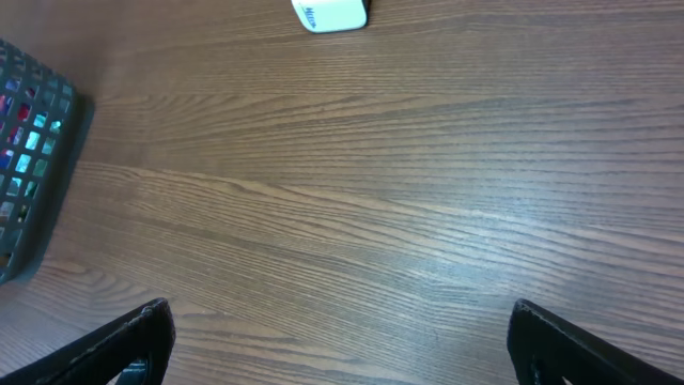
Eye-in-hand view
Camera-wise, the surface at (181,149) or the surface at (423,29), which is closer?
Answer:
The surface at (423,29)
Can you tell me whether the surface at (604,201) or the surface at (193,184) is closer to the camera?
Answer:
The surface at (604,201)
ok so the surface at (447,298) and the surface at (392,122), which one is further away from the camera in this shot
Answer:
The surface at (392,122)
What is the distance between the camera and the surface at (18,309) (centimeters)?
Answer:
55.1 centimetres
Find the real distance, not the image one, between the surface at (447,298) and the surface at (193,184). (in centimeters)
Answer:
35.5 centimetres
